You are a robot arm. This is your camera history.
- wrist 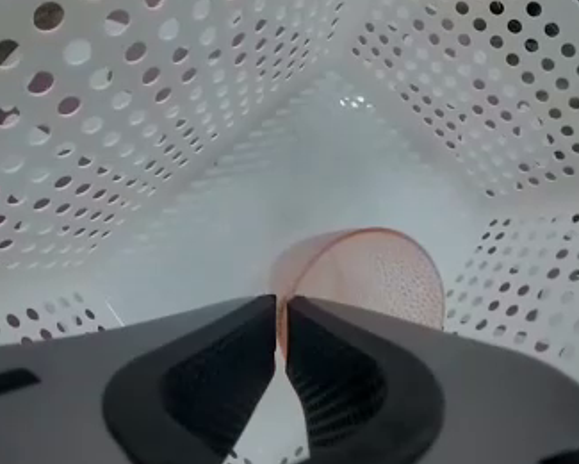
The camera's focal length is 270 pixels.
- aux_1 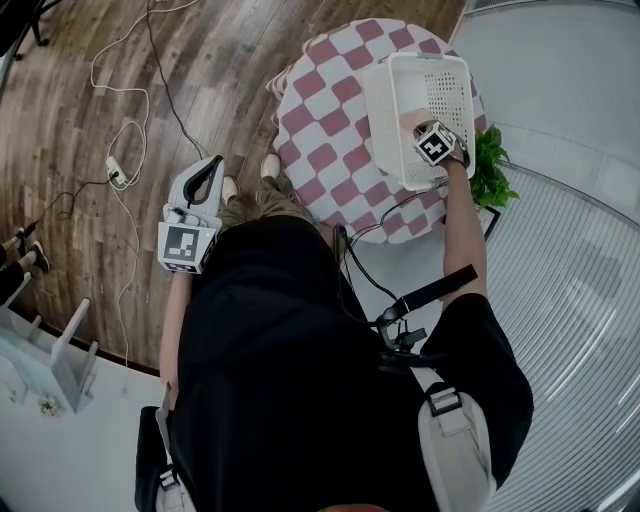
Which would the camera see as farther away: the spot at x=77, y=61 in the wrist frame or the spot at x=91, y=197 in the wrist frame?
spot at x=91, y=197 in the wrist frame

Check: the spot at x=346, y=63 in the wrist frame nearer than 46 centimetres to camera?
yes

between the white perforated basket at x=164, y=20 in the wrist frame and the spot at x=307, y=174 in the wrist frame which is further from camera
spot at x=307, y=174 in the wrist frame

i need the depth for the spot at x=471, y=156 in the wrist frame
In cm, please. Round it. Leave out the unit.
21

